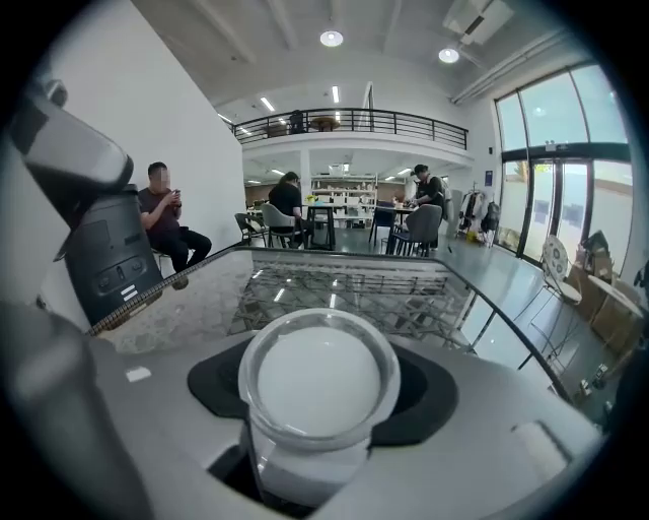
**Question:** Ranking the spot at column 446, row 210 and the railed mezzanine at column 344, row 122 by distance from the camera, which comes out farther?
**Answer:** railed mezzanine at column 344, row 122

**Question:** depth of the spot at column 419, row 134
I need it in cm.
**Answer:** 307.9

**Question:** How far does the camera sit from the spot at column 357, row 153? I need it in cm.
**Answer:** 376.7

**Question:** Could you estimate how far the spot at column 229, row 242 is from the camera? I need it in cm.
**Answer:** 222.8

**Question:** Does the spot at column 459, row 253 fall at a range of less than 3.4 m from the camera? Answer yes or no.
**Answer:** yes

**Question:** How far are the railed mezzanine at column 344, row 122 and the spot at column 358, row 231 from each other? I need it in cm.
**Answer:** 304.8

